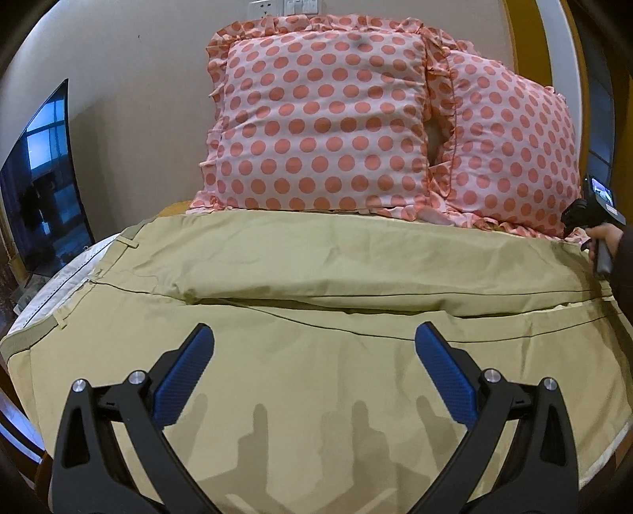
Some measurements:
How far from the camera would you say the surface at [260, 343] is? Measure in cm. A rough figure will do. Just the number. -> 18
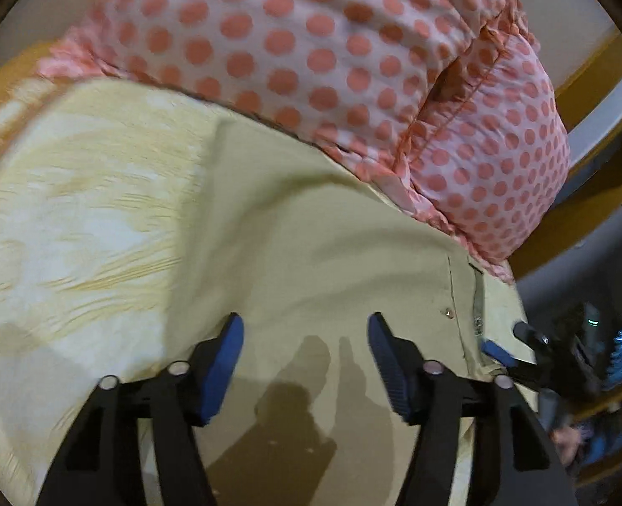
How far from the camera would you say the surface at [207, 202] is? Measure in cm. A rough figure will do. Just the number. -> 14
